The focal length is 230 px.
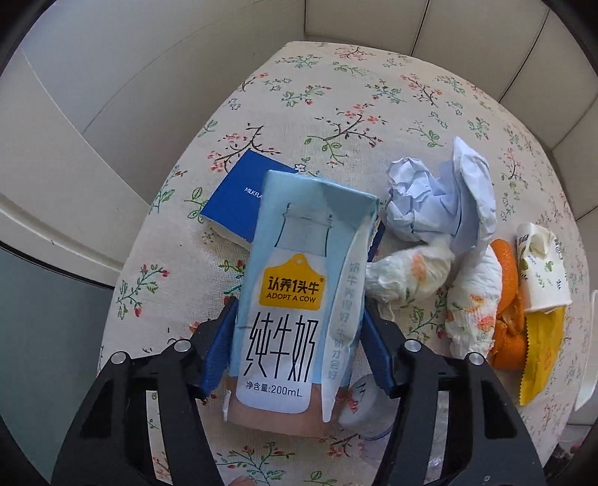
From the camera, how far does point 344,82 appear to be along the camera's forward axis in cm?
19.3

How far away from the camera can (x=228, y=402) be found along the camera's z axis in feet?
0.260

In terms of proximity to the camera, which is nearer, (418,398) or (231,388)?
(418,398)

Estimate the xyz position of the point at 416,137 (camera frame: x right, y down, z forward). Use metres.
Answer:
(0.104, -0.095, 0.168)

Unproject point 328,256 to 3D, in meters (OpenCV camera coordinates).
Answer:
(0.012, 0.005, 0.094)

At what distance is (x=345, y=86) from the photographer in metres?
0.191

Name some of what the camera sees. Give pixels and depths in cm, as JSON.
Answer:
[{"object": "dark blue box", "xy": [243, 194], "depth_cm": 13.2}, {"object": "floral tablecloth", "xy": [336, 100], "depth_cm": 18.5}]

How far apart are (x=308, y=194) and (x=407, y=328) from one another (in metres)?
0.102

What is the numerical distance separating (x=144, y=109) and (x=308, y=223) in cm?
30.1

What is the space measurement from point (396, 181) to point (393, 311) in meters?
0.079

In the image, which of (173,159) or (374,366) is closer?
(374,366)

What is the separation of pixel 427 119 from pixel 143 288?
0.915 feet

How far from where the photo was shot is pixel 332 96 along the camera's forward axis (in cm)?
18.7

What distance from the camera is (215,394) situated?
0.111m

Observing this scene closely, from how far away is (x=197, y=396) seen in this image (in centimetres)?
6.0

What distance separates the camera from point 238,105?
0.184 metres

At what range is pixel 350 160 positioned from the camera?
162 millimetres

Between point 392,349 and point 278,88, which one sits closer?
point 392,349
